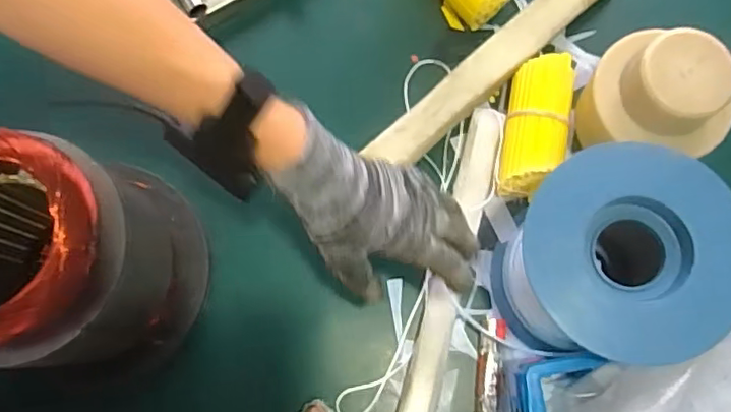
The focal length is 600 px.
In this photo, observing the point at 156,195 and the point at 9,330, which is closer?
the point at 9,330

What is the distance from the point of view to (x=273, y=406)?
52.8 centimetres

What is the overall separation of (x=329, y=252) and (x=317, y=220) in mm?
29

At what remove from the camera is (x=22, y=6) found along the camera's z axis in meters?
0.296

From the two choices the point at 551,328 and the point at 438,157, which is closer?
the point at 551,328

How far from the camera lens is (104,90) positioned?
1.901 feet

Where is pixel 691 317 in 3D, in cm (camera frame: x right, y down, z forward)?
(21.5, 7.4, 38.8)

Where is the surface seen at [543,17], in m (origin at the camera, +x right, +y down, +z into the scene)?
(0.165, -0.173, 0.560)

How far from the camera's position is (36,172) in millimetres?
388

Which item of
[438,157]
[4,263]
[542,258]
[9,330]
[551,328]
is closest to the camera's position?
[9,330]

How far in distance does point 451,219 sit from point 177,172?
0.278 m

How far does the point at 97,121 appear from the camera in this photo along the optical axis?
58.3cm

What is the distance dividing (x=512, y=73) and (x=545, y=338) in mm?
238

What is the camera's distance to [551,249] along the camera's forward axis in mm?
415

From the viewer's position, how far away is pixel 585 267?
410 millimetres

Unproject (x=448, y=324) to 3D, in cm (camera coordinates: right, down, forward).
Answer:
(7.2, 10.2, 51.2)

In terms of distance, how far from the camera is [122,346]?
500 millimetres

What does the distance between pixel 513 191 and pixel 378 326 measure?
170mm

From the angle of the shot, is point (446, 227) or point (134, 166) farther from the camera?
point (134, 166)

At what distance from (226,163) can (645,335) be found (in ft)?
0.963

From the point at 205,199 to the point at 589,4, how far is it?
1.329 feet

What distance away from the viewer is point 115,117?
58.5cm

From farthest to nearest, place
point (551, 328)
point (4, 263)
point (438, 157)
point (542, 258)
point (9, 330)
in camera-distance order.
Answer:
point (438, 157), point (551, 328), point (4, 263), point (542, 258), point (9, 330)
